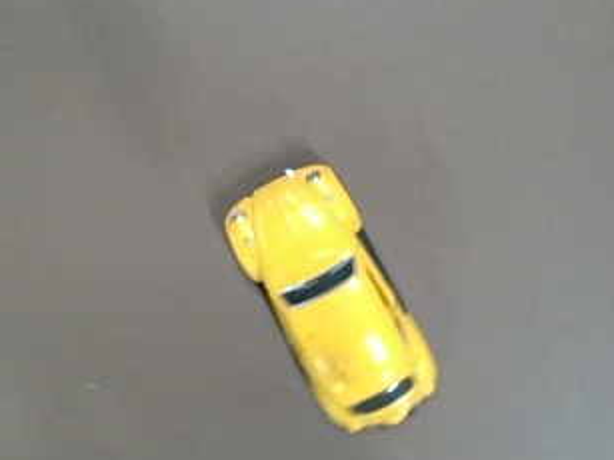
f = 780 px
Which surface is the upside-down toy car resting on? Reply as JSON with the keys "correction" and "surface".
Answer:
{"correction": "The toy car is not upside down; its roof is facing the camera.", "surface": "a plain grey-brown surface"}
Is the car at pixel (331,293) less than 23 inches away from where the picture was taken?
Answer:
Yes
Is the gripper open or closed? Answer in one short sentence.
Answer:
No gripper is visible in the photo, so it can't be determined.
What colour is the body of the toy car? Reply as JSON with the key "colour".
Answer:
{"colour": "yellow"}
